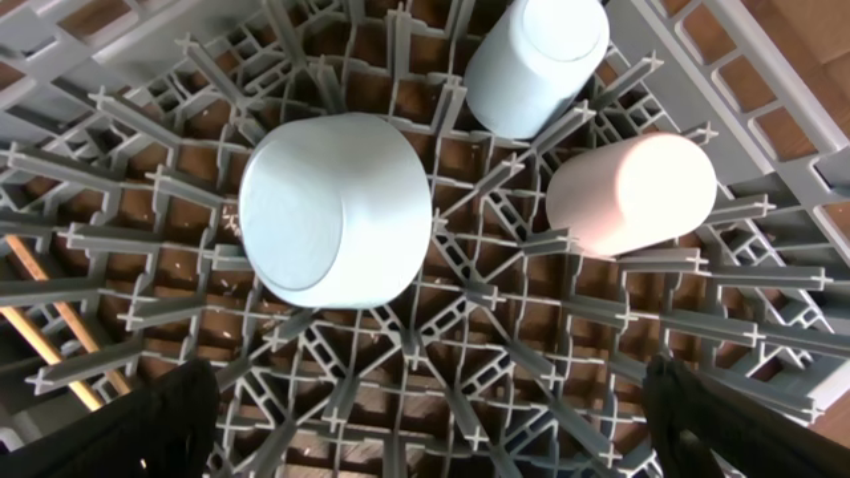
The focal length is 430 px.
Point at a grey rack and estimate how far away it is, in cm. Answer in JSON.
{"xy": [121, 174], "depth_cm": 30.7}
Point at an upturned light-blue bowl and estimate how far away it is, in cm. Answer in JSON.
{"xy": [335, 210], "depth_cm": 20.7}
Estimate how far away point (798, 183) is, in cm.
27.4
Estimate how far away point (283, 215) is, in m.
0.225
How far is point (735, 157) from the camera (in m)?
0.299
